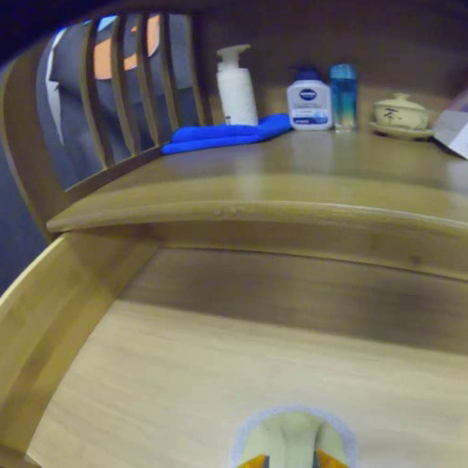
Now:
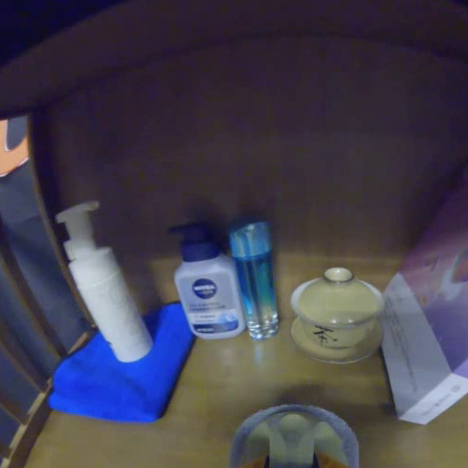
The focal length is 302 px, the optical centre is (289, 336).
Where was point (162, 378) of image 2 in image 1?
[262, 131]
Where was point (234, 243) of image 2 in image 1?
[332, 71]
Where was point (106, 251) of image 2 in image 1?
[244, 69]
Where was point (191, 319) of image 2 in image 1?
[293, 113]
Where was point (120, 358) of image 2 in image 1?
[234, 123]
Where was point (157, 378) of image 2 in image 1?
[259, 131]
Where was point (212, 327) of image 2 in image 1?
[308, 119]
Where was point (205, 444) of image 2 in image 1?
[302, 145]
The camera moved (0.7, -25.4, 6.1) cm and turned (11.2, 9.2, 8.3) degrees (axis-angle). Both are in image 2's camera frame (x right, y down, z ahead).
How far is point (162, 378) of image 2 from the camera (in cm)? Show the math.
Match in image 1: (262, 131)
Lens distortion: too large to triangulate
Depth ~ 24.6 cm
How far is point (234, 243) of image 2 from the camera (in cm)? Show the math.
Match in image 1: (332, 71)
Lens distortion: too large to triangulate
Depth ~ 22.4 cm
